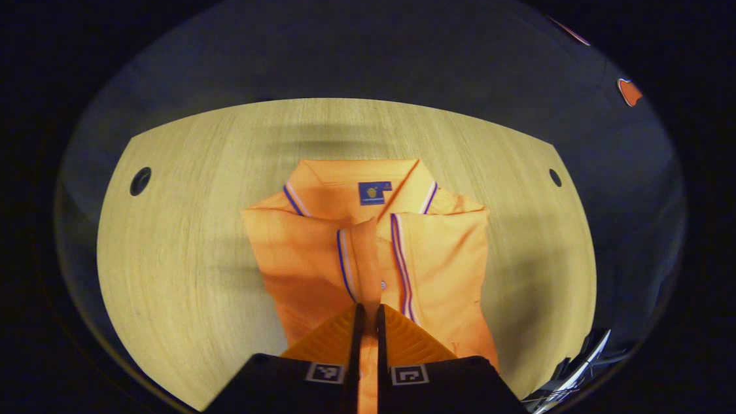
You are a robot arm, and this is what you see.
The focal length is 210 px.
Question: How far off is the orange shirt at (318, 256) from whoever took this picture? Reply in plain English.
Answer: Judging by eye, the orange shirt at (318, 256) is 0.201 m from the camera.

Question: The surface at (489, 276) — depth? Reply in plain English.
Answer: The camera sees the surface at (489, 276) at a depth of 0.227 m.

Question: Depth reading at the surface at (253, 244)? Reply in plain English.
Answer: The camera sees the surface at (253, 244) at a depth of 0.197 m.

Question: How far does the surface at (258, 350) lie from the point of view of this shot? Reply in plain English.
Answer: Seen from the camera, the surface at (258, 350) lies at a depth of 0.148 m.

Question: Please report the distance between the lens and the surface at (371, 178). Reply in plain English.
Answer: The z-distance from the camera to the surface at (371, 178) is 0.251 m.

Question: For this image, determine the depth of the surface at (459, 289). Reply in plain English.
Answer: From where the picture was taken, the surface at (459, 289) is about 0.205 m away.

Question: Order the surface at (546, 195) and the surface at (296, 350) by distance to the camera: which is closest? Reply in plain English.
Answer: The nearer to the camera, of the surface at (546, 195) and the surface at (296, 350), is the surface at (296, 350).

